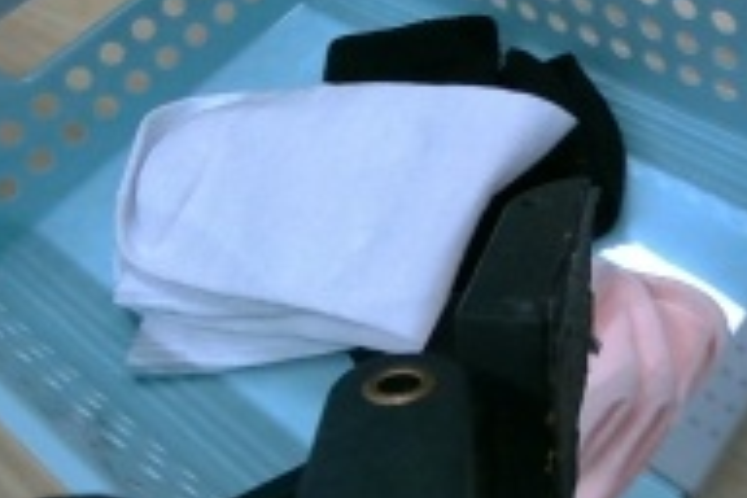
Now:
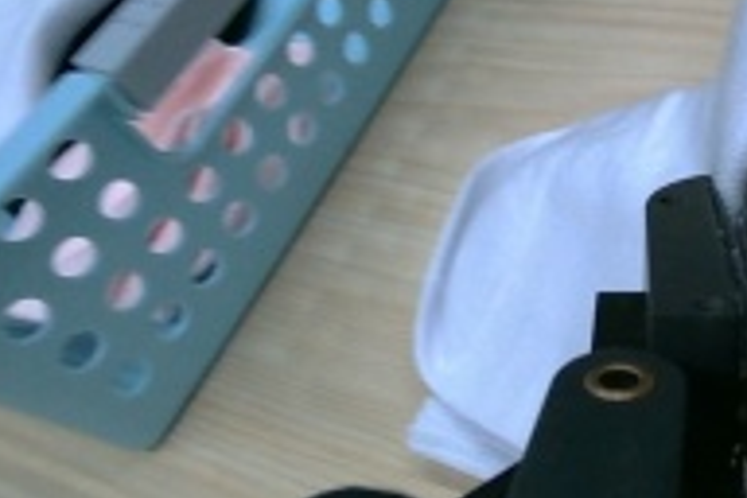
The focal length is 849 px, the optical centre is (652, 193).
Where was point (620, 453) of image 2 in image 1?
on the gripper
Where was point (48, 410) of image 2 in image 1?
out of view
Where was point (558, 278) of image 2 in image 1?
out of view
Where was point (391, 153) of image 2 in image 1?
out of view
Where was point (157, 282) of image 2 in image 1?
out of view
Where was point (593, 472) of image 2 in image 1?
on the gripper
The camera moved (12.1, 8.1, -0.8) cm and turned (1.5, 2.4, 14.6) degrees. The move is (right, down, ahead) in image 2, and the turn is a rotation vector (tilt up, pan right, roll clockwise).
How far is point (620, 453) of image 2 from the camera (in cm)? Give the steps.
Match in image 1: it moves with the camera, so can't triangulate
Estimated depth ≈ 6.2 cm
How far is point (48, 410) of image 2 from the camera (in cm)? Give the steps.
Match in image 1: out of view, so can't triangulate
Estimated depth ≈ 18.1 cm
